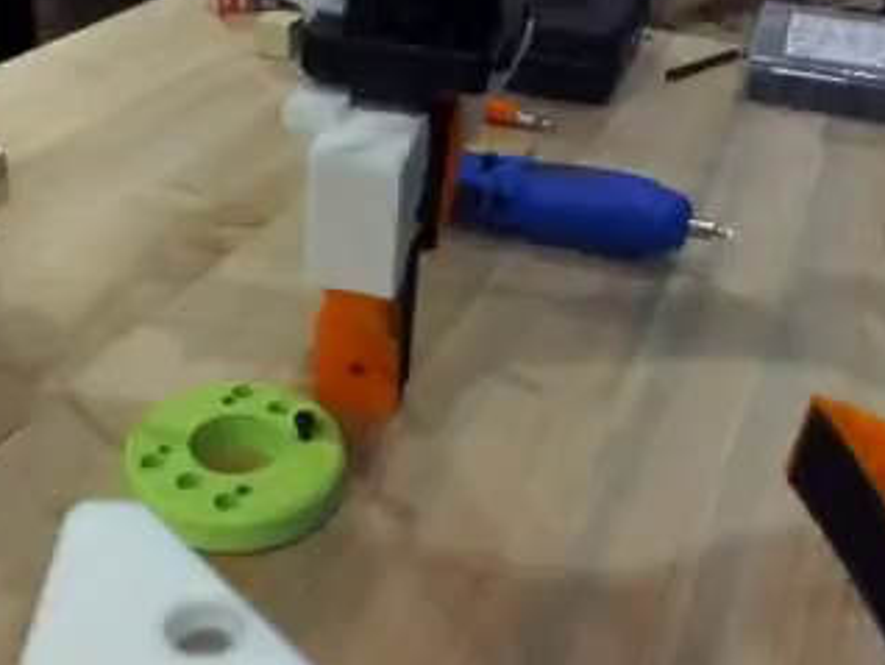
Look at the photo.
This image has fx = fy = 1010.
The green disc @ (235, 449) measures 0.08 m across.
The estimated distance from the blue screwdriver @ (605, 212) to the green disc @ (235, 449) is 0.27 m.
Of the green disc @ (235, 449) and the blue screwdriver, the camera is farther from the blue screwdriver.
